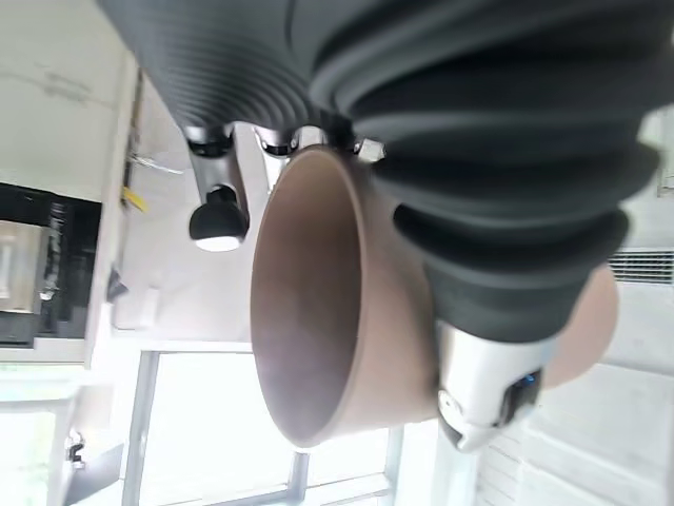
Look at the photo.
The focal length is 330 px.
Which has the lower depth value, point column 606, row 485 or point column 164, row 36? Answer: point column 164, row 36
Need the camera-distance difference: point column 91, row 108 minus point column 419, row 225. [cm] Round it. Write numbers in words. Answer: one hundred twenty centimetres
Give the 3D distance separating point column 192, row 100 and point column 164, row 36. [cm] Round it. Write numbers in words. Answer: two centimetres
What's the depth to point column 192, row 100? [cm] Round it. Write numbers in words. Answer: eight centimetres
